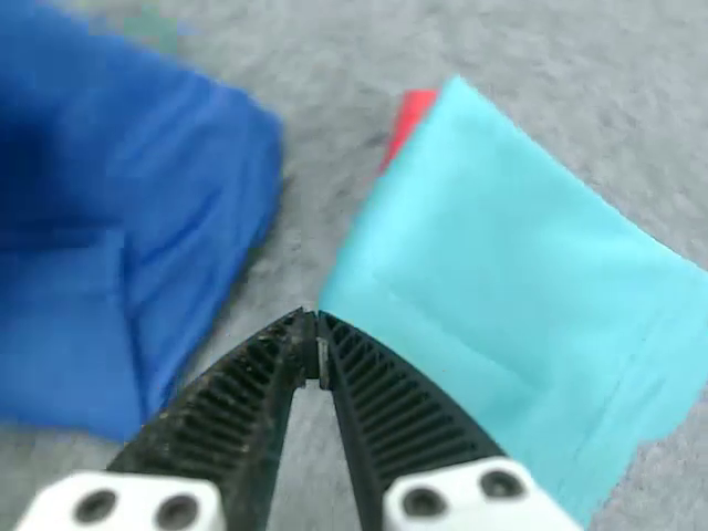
Estimate how far the surface at (252, 353) lies from the surface at (641, 174) in the physical scene. No need to be exact.

297 millimeters

Is it the surface at (393, 173) or the surface at (641, 174) that's closer to the camera?

The surface at (393, 173)

Which one is more in the foreground, the surface at (252, 353) or the surface at (321, 280)?

The surface at (252, 353)

In the actual world, the surface at (675, 363) is how far from the surface at (91, 23)? No need to be exact.

290 millimeters

Assess if the surface at (446, 429) is at a larger distance from the camera than the surface at (91, 23). True or false?

False

distance camera the surface at (675, 363)
No need to be exact.

223 millimeters

